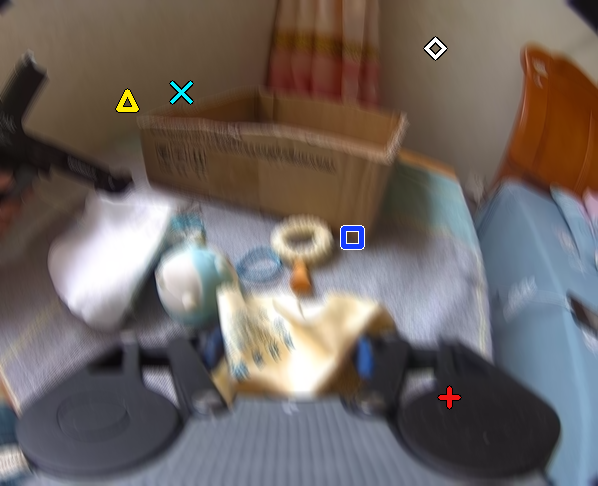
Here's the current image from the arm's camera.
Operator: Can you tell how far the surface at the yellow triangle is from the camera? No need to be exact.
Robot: 39cm
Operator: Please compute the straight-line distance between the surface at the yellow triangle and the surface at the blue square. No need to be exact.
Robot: 48cm
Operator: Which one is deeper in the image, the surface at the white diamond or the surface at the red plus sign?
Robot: the surface at the white diamond
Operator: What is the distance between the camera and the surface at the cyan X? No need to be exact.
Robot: 51cm
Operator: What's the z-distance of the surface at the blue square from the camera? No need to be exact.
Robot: 23cm
